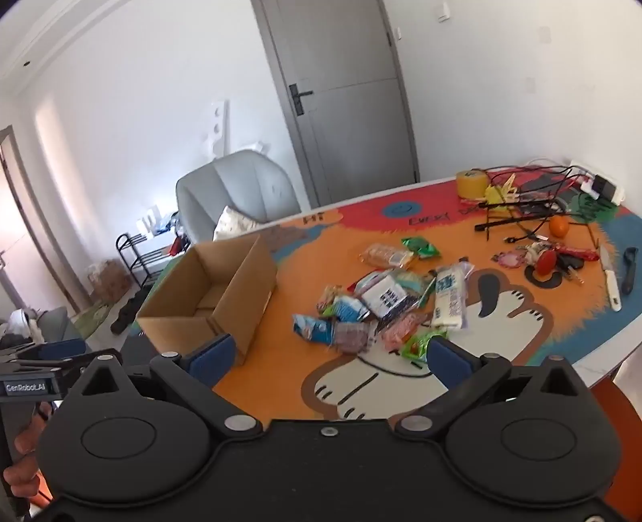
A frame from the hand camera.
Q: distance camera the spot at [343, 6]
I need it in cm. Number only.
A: 149.9
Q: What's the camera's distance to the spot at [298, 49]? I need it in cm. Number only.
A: 166.1
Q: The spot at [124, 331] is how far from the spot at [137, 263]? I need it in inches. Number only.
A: 29.2
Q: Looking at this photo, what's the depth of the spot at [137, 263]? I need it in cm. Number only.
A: 233.9
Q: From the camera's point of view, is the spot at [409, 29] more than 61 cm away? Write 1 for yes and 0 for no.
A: 1
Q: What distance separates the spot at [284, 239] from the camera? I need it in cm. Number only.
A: 69.2
